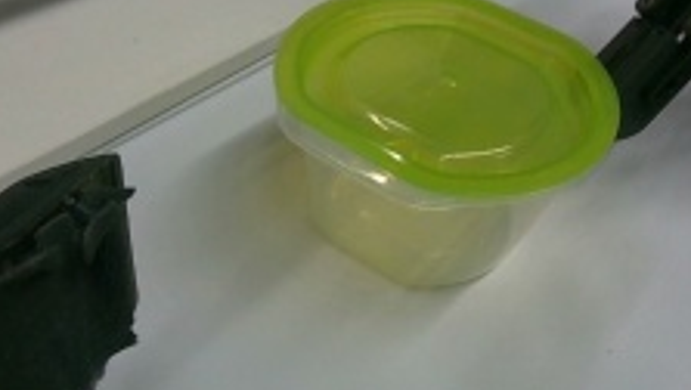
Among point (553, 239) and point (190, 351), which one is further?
point (553, 239)

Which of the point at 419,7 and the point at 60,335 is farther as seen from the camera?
the point at 419,7

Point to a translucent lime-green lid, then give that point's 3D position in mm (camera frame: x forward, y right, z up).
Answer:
[444, 85], at (223, 34, 37)

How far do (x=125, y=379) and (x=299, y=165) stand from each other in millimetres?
101

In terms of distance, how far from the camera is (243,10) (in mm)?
309

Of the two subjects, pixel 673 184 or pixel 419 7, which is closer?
pixel 419 7

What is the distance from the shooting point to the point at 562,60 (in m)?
0.218

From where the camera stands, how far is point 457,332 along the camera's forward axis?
211 millimetres

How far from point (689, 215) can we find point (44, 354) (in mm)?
254

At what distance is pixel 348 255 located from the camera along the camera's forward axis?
229 mm

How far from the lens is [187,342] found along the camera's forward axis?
0.201 metres

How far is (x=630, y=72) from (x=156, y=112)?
178 millimetres

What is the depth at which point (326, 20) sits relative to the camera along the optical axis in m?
0.218

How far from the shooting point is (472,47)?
0.755 ft

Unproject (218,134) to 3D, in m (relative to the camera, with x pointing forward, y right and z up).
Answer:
(0.267, -0.049, 0.024)

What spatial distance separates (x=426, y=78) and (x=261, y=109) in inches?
3.27

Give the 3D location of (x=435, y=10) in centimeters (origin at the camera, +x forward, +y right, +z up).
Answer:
(23.5, 3.2, 6.6)

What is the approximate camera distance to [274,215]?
24.0cm
